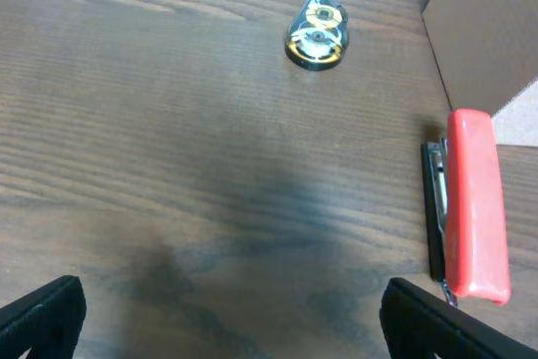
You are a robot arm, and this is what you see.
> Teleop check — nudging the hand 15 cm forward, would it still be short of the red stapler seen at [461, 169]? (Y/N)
N
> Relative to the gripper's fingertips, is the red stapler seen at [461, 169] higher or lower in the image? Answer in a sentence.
In the image, the red stapler seen at [461, 169] appears higher than the gripper's fingertips.
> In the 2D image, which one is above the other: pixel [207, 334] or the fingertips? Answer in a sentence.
In the 2D image, the fingertips are above pixel [207, 334].
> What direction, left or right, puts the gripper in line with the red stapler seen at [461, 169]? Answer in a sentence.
For alignment with the red stapler seen at [461, 169], the direction of travel is right.
